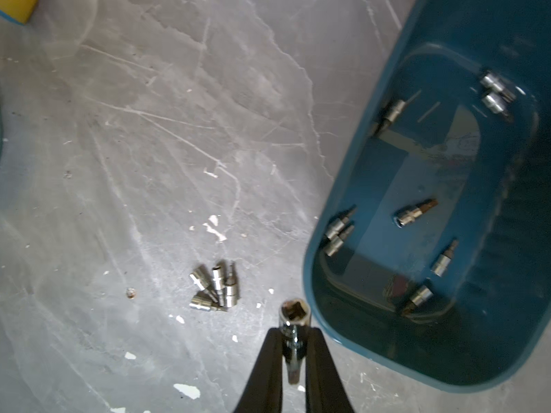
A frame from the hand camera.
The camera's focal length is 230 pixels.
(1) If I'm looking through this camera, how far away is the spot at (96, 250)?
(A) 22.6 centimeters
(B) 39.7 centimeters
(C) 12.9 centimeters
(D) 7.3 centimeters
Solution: (A) 22.6 centimeters
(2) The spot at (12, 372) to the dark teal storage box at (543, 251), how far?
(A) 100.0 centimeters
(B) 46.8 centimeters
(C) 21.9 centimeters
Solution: (B) 46.8 centimeters
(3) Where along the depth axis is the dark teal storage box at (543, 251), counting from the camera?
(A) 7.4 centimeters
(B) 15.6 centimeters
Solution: (B) 15.6 centimeters
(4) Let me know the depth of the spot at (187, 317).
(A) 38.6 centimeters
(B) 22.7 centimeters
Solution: (B) 22.7 centimeters
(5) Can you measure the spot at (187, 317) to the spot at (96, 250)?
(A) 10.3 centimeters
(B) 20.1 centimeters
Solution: (A) 10.3 centimeters
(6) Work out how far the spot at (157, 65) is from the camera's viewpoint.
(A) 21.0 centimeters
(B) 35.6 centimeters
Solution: (A) 21.0 centimeters
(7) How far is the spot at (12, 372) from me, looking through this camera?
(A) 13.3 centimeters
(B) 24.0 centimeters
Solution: (B) 24.0 centimeters
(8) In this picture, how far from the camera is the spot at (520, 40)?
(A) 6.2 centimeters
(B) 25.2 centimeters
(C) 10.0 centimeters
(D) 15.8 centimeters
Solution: (D) 15.8 centimeters
